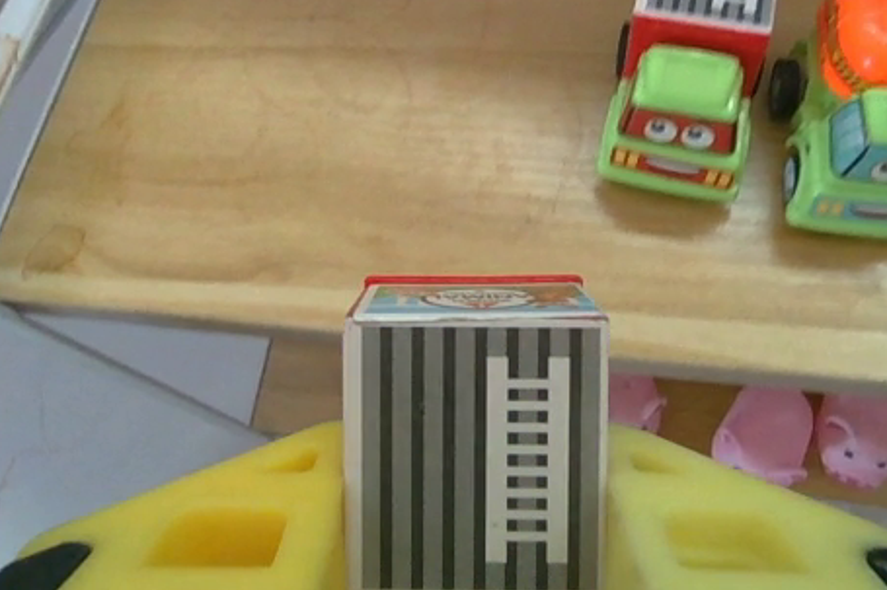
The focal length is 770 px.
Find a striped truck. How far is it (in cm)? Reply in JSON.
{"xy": [693, 43], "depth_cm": 14.7}
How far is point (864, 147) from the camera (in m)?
0.138
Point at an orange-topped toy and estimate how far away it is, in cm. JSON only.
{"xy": [870, 100], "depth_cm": 13.8}
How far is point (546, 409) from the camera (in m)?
0.077
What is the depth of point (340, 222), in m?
0.173
